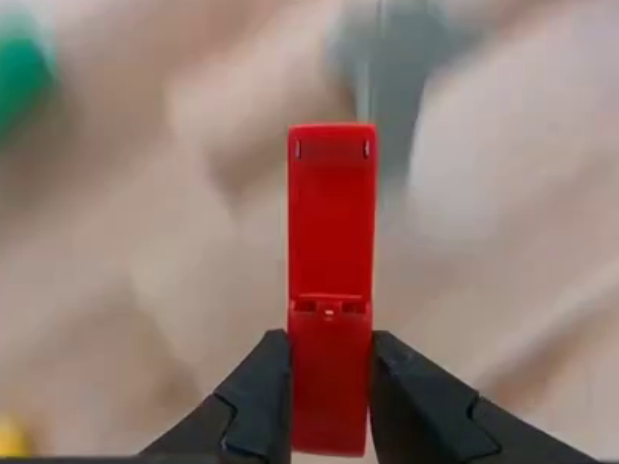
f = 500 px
How far away does the red staple remover near (329, 148) sit from the point where this was shot in inches? A rough figure will do.
4
